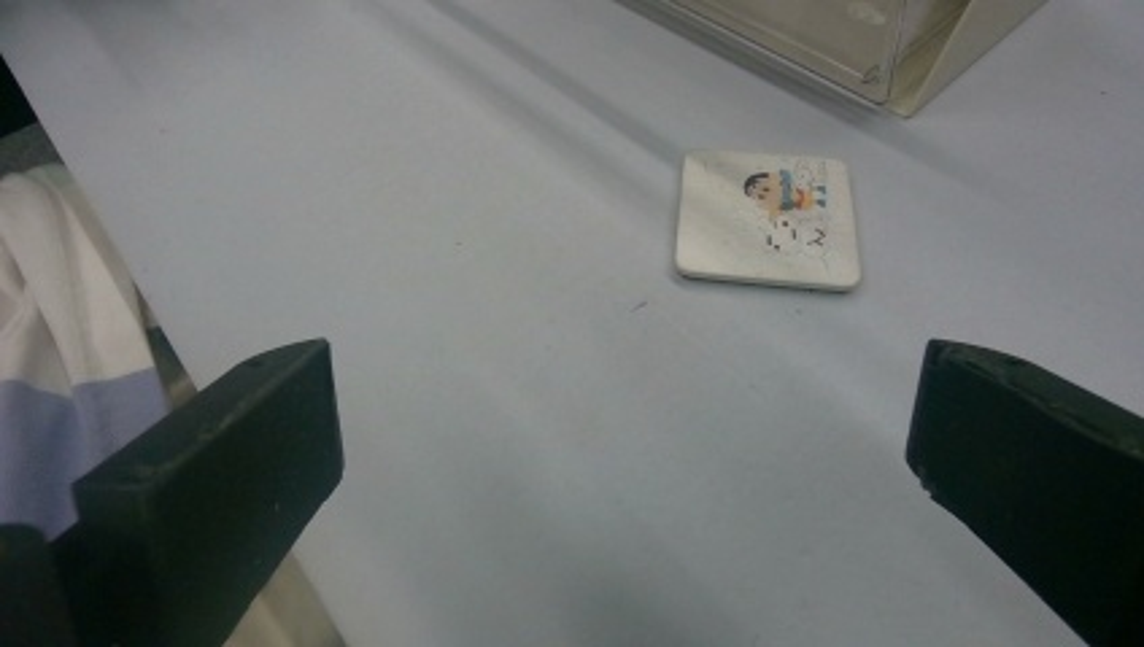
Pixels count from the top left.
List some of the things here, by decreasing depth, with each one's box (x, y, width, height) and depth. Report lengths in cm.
white square coaster: [677, 151, 184, 140], 20.0 cm
white and purple cloth: [0, 164, 167, 375], 18.5 cm

